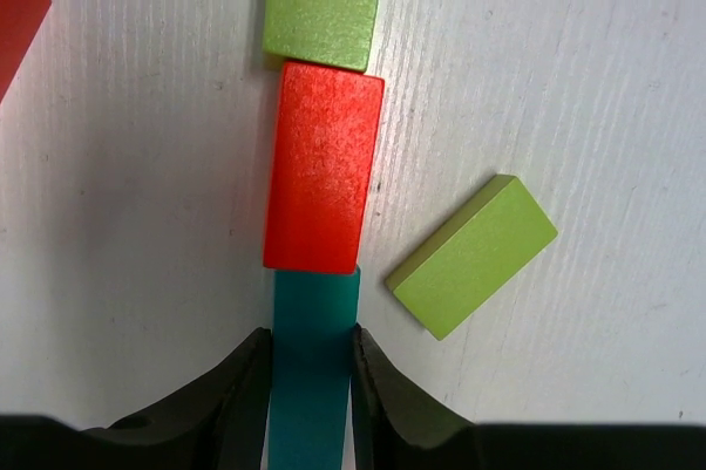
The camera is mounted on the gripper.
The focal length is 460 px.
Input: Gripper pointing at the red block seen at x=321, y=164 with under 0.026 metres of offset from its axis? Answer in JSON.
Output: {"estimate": false}
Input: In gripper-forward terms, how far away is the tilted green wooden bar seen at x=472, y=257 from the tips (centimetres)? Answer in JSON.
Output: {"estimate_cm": 1.4}
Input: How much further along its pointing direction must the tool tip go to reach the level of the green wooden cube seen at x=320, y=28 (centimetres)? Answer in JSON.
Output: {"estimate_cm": 3.0}
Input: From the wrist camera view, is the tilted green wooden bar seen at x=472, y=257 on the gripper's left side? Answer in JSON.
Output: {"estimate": false}
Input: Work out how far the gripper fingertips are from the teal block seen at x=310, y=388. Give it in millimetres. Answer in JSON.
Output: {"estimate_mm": 16}
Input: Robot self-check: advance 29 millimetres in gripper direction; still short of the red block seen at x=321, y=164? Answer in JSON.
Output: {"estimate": false}
